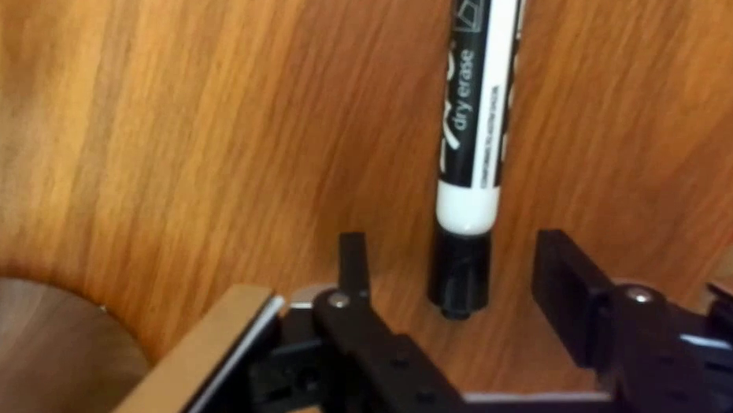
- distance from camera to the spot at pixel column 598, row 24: 6.2 inches
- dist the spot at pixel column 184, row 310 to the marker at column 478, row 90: 4.3 inches
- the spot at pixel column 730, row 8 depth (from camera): 6.2 inches
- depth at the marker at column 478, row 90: 5.9 inches
